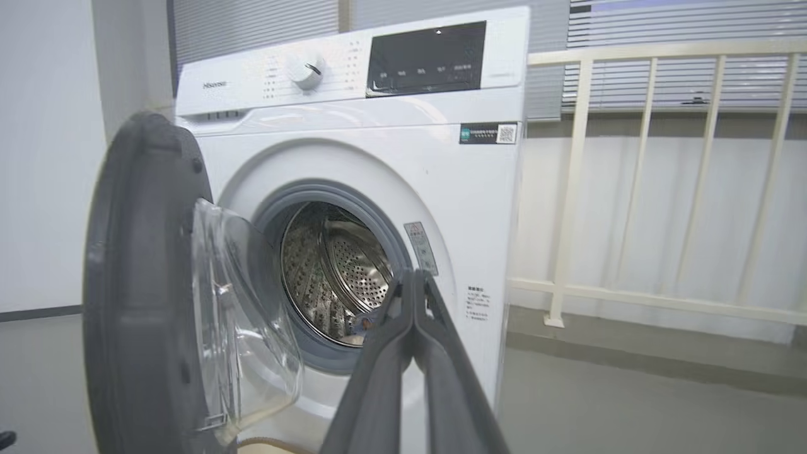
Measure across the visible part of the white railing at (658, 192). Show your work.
Real size ~ 82.1 cm
Edge pixels: (658, 45), (658, 307)
Size in pixels = 307 - 45 = 262 px
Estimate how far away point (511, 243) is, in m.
0.39
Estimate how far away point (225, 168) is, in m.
0.51
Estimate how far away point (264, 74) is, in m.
0.47
